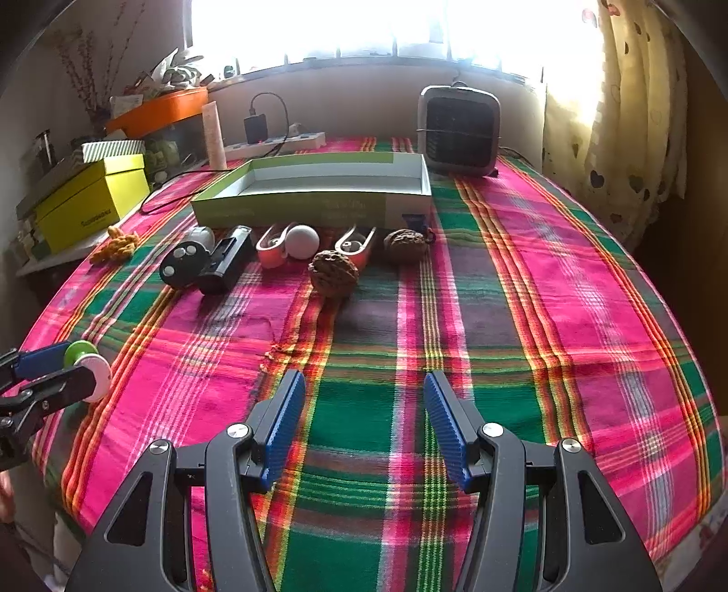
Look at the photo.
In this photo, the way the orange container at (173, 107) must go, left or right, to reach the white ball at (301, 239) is right.
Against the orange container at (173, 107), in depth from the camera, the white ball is closer.
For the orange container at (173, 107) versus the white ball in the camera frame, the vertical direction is up.
